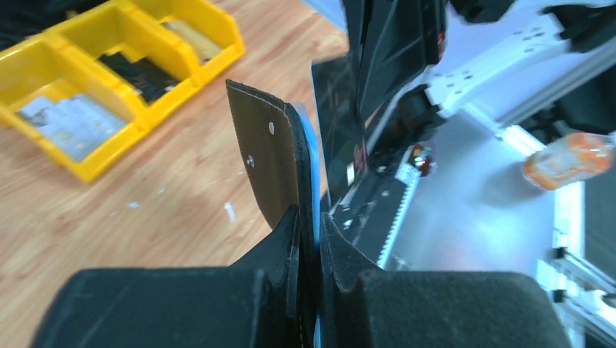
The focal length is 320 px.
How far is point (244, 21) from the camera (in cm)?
67.6
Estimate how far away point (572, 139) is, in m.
0.702
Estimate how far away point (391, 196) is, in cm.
61.6
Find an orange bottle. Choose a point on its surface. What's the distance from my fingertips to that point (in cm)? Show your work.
Where the fingertips would meet: pixel (312, 216), depth ≈ 14.9 cm
Orange bottle: pixel (576, 159), depth ≈ 69.3 cm
Ahead = object depth - fingertip depth = 69.3 - 14.9 = 54.4 cm
Right of the fingertips ≈ 58.8 cm
Down from the fingertips ≈ -5.9 cm
Straight-line distance = sqrt(ahead^2 + right^2 + down^2) = sqrt(54.4^2 + 58.8^2 + (-5.9)^2) = 80.3 cm
